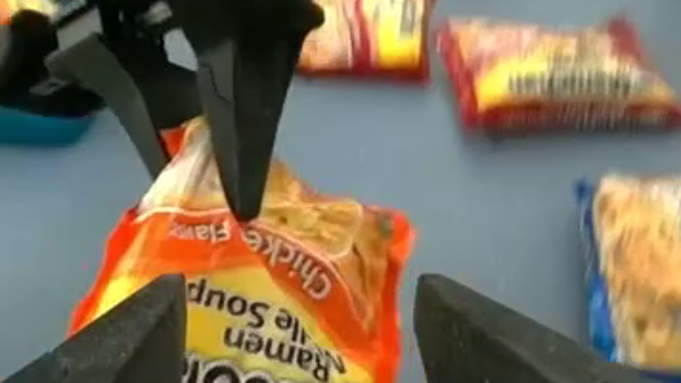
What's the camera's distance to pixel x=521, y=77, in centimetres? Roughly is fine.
42 centimetres
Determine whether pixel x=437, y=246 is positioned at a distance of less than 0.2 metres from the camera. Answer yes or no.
no
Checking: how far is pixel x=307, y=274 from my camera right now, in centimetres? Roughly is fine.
21 centimetres
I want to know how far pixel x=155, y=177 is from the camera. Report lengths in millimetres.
212 millimetres
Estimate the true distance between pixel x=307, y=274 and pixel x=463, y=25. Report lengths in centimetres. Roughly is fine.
33 centimetres
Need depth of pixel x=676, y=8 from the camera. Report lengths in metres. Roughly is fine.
0.57 metres
